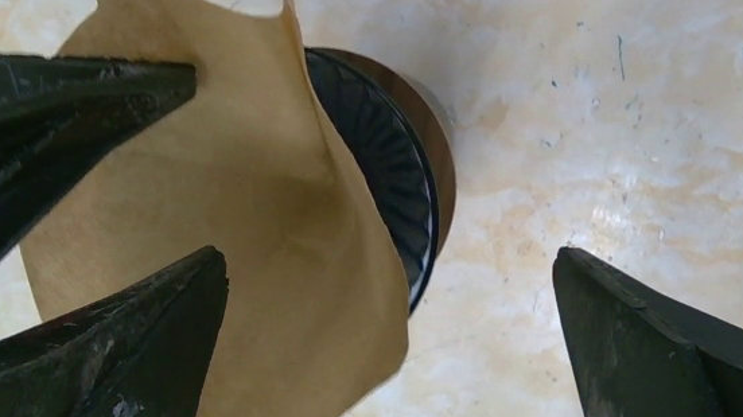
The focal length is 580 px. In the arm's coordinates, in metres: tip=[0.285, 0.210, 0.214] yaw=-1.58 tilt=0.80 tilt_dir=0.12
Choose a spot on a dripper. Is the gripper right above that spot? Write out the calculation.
Dripper: pixel (382, 166)
Spot straight below the gripper: (399, 246)
Offset right in the picture ≈ -0.004 m
Offset up in the picture ≈ 0.022 m
Picture right, in the arm's axes = (cos(yaw), sin(yaw)) = (cos(-1.58), sin(-1.58)) = (-0.009, -1.000)
Picture up, in the arm's axes = (-sin(yaw), cos(yaw)) = (1.000, -0.009)
Move = offset right × picture right + offset up × picture up = -0.004 × (-0.009, -1.000) + 0.022 × (1.000, -0.009) = (0.022, 0.004) m
New position = tip + move = (0.285, 0.210) + (0.022, 0.004) = (0.307, 0.214) m
Distance to move = √(0.022² + 0.004²) = 0.022 m
Lined up (within 0.02 m)? 0.022 ≥ 0.02, so no
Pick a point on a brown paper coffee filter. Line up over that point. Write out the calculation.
Brown paper coffee filter: pixel (226, 199)
Spot straight below the gripper: (399, 246)
Offset right in the picture ≈ -0.052 m
Offset up in the picture ≈ 0.012 m
Picture right, in the arm's axes = (cos(yaw), sin(yaw)) = (cos(-1.58), sin(-1.58)) = (-0.009, -1.000)
Picture up, in the arm's axes = (-sin(yaw), cos(yaw)) = (1.000, -0.009)
Move = offset right × picture right + offset up × picture up = -0.052 × (-0.009, -1.000) + 0.012 × (1.000, -0.009) = (0.012, 0.052) m
New position = tip + move = (0.285, 0.210) + (0.012, 0.052) = (0.297, 0.262) m
Distance to move = √(0.012² + 0.052²) = 0.053 m
Lined up already (within 0.02 m)? 0.053 ≥ 0.02, so no
